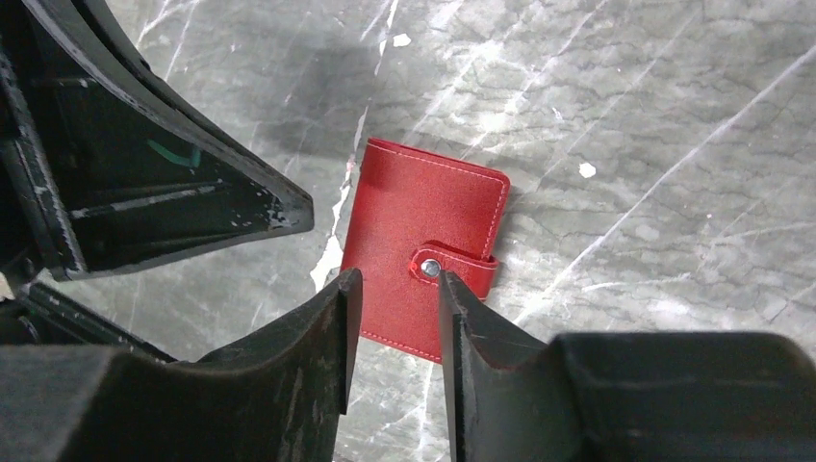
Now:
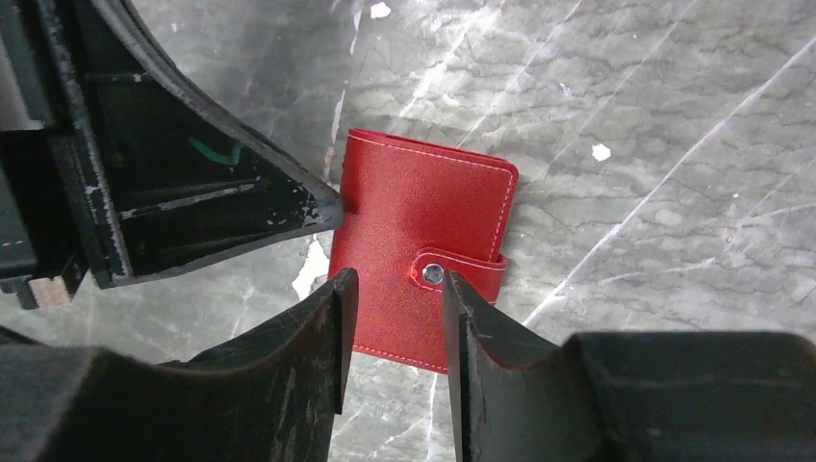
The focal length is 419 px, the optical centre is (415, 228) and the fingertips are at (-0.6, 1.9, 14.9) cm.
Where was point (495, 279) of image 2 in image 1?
[486, 277]
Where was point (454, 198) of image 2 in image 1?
[453, 202]
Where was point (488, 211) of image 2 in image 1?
[482, 215]
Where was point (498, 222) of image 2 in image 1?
[491, 226]
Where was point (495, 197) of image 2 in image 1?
[488, 204]
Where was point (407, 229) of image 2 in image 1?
[411, 227]
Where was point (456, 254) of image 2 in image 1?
[452, 252]
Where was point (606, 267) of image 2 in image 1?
[590, 275]
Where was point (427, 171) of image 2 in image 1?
[431, 177]
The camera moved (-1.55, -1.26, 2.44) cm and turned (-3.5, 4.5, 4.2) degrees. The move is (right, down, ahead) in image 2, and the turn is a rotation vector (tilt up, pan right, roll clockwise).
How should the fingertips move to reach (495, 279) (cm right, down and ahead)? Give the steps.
In image 1: (486, 277)
Lens distortion: small
With the camera's turn undone = (486, 277) rotated by (3.5, -4.5, -4.2) degrees = (455, 247)
Shift in x = 455 - 495 = -40 px
Pixels from centre = 455 - 415 = 40 px
Depth = (focal length * move right - pixels from centre * move ahead) / shift = (419 * (-1.55) - 40 * 2.44) / (-40) = (-649.45 - 97.6) / (-40) = -747.05 / (-40) = 18.7 cm
Right of the camera = (x - centre x) * depth / focal length = (495 - 415) * 18.7 / 419 = 3.6 cm
Down from the camera = (y - centre y) * depth / focal length = (279 - 228) * 18.7 / 419 = 2.3 cm
From the fingertips = (right, down, depth) - fingertips = (3.6, 2.3, 18.7) - (-0.6, 1.9, 14.9) = (4.2, 0.4, 3.8) cm
Would closing now pinch that exact spot? no
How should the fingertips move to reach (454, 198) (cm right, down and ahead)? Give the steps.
In image 1: (453, 202)
Lens distortion: small
With the camera's turn undone = (453, 202) rotated by (3.5, -4.5, -4.2) degrees = (417, 175)
Shift in x = 417 - 454 = -37 px
Pixels from centre = 417 - 415 = 2 px
Depth = (focal length * move right - pixels from centre * move ahead) / shift = (419 * (-1.55) - 2 * 2.44) / (-37) = (-649.45 - 4.88) / (-37) = -654.33 / (-37) = 17.7 cm
Right of the camera = (x - centre x) * depth / focal length = (454 - 415) * 17.7 / 419 = 1.6 cm
Down from the camera = (y - centre y) * depth / focal length = (198 - 228) * 17.7 / 419 = -1.3 cm
From the fingertips = (right, down, depth) - fingertips = (1.6, -1.3, 17.7) - (-0.6, 1.9, 14.9) = (2.2, -3.2, 2.8) cm
Would closing now pinch that exact spot? no
